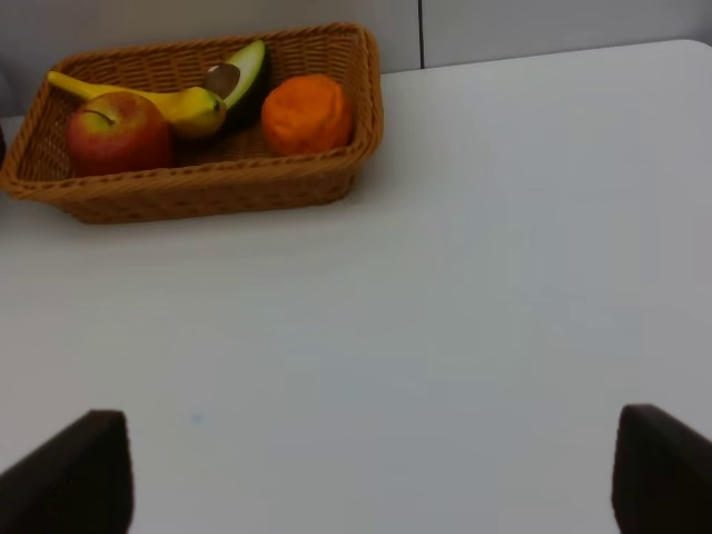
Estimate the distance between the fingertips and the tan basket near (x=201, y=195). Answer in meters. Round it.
0.42 meters
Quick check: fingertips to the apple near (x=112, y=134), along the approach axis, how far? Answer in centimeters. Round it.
40 centimeters
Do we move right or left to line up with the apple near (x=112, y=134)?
left
